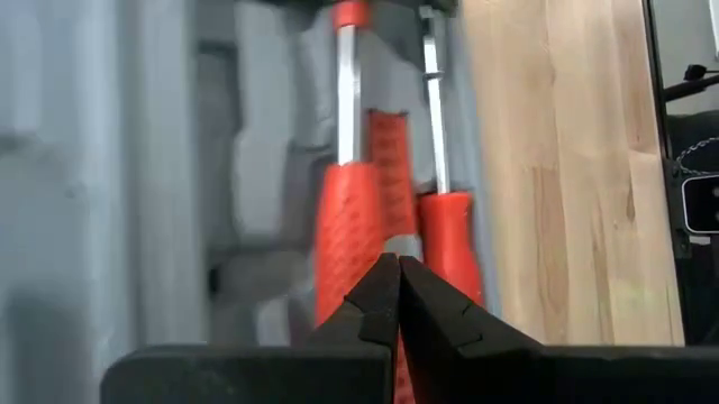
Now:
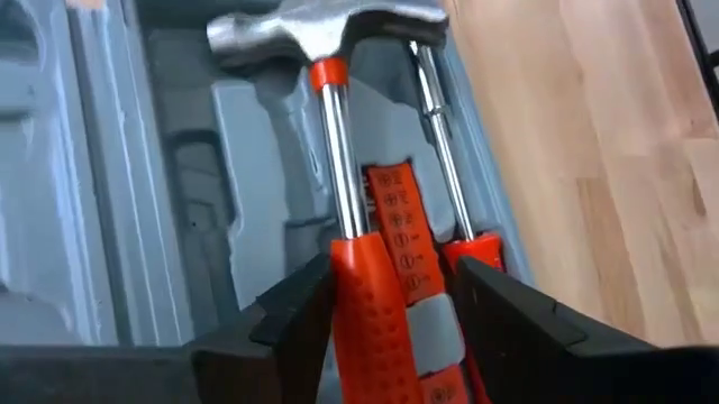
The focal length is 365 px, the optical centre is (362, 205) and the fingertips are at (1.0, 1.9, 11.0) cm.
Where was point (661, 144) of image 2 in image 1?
[610, 151]
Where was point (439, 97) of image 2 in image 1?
[443, 62]
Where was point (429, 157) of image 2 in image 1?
[421, 116]
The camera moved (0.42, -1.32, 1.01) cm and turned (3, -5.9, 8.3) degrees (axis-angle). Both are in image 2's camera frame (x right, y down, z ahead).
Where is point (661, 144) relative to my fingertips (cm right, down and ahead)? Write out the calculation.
Match in image 1: (610, 151)
Lens distortion: small
Without the rotation = (610, 151) rotated by (-3, 5.9, -8.3) degrees = (656, 126)
Disparity in y = 126 - 144 = -18 px
Pixels from centre = 126 - 205 = -79 px
Depth = (focal length · move down - pixels from centre · move ahead) / disparity = (365 · (-1.32) - (-79) · 1.01) / (-18) = (-481.8 - (-79.79)) / (-18) = -402.01 / (-18) = 22.3 cm
Right of the camera ≈ 18.5 cm
Down from the camera ≈ -3.8 cm
Offset = (right, down, depth) - fingertips = (18.5, -3.8, 22.3) - (1.0, 1.9, 11.0) = (17.5, -5.7, 11.3) cm
Would the fingertips close on that exact spot? no
